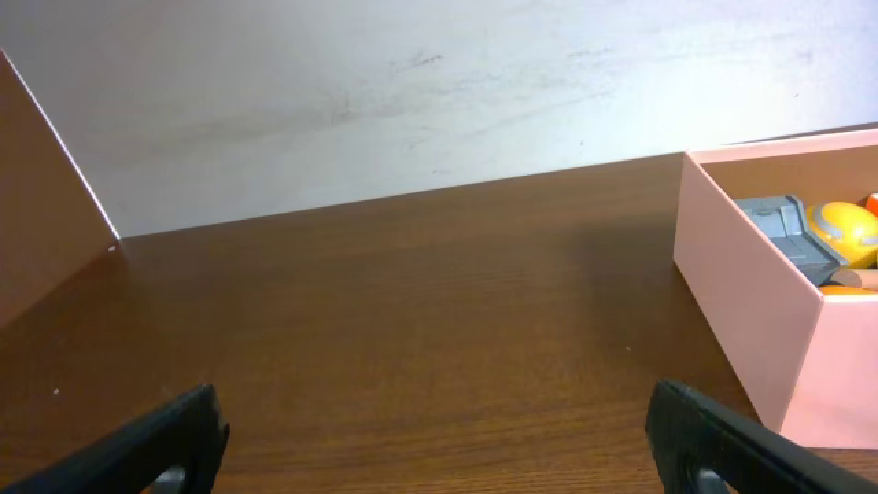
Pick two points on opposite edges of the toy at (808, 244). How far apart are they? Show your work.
Actual span ~ 6.6 cm
Edges: (763, 197), (833, 271)
Span in pixels = sqrt((833 - 763)**2 + (271 - 197)**2) = 102 px
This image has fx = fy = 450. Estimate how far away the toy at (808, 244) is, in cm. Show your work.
Distance from the camera = focal length * actual span / span in pixels = 450 * 6.6 / 102 = 29.1 cm
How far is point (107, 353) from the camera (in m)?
0.424
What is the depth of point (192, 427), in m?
0.083
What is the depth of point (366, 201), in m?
0.632
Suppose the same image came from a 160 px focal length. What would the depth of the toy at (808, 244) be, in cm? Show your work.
Distance from the camera = focal length * actual span / span in pixels = 160 * 6.6 / 102 = 10.4 cm
